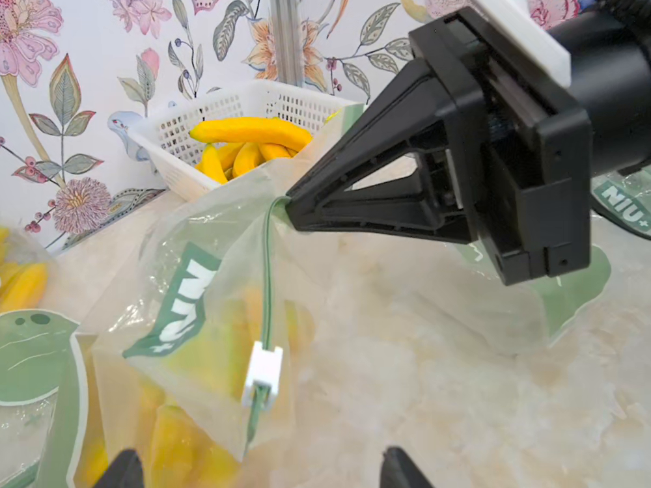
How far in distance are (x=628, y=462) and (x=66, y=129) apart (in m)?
0.667

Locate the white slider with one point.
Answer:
[263, 371]

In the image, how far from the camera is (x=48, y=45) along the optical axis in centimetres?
50.2

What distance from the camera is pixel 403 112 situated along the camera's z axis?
6.52 inches

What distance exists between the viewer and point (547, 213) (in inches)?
5.89

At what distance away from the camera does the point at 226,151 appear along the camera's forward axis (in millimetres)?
684

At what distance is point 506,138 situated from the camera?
0.527 feet

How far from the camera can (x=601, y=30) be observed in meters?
0.160

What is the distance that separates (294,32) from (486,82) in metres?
0.736

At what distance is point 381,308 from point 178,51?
493 millimetres

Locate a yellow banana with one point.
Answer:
(179, 447)

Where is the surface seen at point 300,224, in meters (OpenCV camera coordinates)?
(-0.012, -0.008, 0.191)

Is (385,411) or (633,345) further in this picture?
(633,345)

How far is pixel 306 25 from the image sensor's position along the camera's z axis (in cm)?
80.5

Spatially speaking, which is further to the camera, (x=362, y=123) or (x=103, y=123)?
(x=103, y=123)

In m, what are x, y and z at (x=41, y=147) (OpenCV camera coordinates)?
(-0.378, -0.120, 0.532)

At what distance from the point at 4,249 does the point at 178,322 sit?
443 millimetres

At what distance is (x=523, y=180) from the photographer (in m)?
0.150

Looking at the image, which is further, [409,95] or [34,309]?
[34,309]
